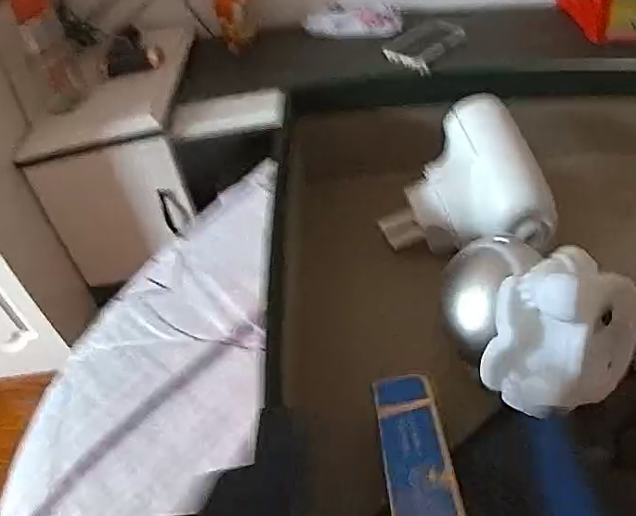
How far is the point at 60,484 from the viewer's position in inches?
7.65

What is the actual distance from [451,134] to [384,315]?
7.8 cm

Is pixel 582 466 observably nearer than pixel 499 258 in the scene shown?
Yes

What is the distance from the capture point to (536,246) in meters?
0.211

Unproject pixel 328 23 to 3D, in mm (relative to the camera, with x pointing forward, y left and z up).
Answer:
(1091, -9, 472)

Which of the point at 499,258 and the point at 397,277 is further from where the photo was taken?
the point at 397,277

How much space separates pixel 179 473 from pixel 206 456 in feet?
0.040

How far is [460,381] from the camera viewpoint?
0.197 metres

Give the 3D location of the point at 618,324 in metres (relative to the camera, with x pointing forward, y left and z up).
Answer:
(0.150, -0.088, -0.019)

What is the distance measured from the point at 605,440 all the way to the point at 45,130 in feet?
3.392

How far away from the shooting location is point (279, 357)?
16.9cm

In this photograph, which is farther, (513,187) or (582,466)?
(513,187)

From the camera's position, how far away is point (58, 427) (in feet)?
0.703

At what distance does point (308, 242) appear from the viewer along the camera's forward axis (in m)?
0.251

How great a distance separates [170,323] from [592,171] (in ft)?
0.712

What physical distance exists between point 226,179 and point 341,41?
35.4 centimetres

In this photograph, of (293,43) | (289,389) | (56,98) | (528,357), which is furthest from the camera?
(293,43)

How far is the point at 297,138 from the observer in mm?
258

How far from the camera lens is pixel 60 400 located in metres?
0.224

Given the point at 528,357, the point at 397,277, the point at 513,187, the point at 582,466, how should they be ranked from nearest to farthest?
1. the point at 582,466
2. the point at 528,357
3. the point at 513,187
4. the point at 397,277

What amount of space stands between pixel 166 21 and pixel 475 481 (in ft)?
3.893

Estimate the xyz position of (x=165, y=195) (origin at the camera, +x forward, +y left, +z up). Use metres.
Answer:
(1.002, 0.276, 0.112)

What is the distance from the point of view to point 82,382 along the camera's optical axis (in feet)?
0.747
